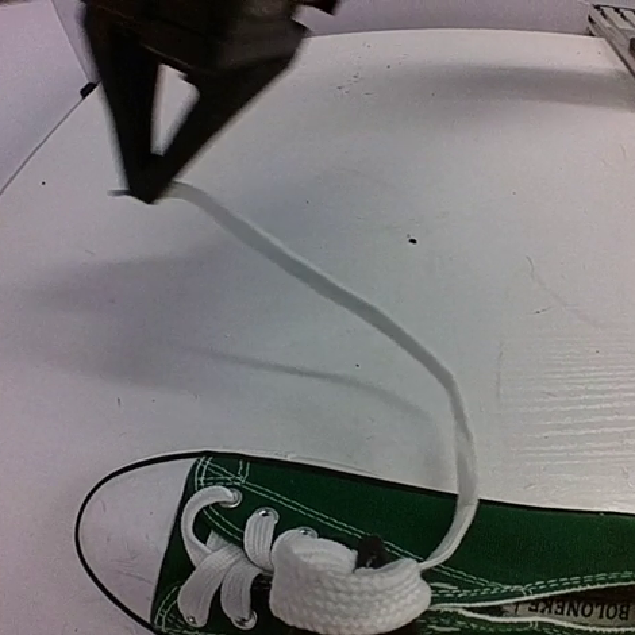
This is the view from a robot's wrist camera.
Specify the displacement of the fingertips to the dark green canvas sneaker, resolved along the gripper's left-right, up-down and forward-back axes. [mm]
right 53 mm, then down 35 mm, then forward 10 mm
